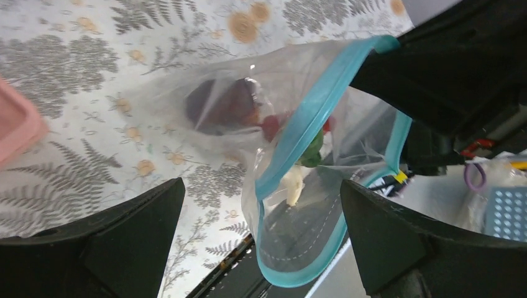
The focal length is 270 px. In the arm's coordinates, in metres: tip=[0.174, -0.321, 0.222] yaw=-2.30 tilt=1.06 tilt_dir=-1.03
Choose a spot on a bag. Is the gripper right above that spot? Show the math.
Bag: pixel (284, 146)
Going straight down, the gripper lands at: (260, 185)
Gap right in the picture: about -0.002 m
Gap up in the picture: about 0.019 m
Picture right, in the arm's axes = (cos(yaw), sin(yaw)) = (cos(-2.30), sin(-2.30)) = (-0.666, -0.746)
Picture up, in the arm's axes = (-sin(yaw), cos(yaw)) = (0.746, -0.666)
Move = gap right * picture right + gap up * picture up = -0.002 * (-0.666, -0.746) + 0.019 * (0.746, -0.666) = (0.016, -0.011) m
Target = tip + move = (0.174, -0.321) + (0.016, -0.011) = (0.190, -0.332) m
Distance to move = sqrt(0.016^2 + (-0.011)^2) = 0.019 m
Lined up (within 0.02 m)? 0.019 < 0.02, so yes
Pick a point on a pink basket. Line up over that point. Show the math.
Pink basket: pixel (22, 125)
Going straight down, the gripper lands at: (260, 185)
Gap right in the picture: about -0.140 m
Gap up in the picture: about 0.045 m
Picture right, in the arm's axes = (cos(yaw), sin(yaw)) = (cos(-2.30), sin(-2.30)) = (-0.666, -0.746)
Picture up, in the arm's axes = (-sin(yaw), cos(yaw)) = (0.746, -0.666)
Move = gap right * picture right + gap up * picture up = -0.140 * (-0.666, -0.746) + 0.045 * (0.746, -0.666) = (0.127, 0.074) m
Target = tip + move = (0.174, -0.321) + (0.127, 0.074) = (0.301, -0.247) m
Distance to move = sqrt(0.127^2 + 0.074^2) = 0.147 m
Lined up before moving (within 0.02 m)? 0.147 >= 0.02, so no
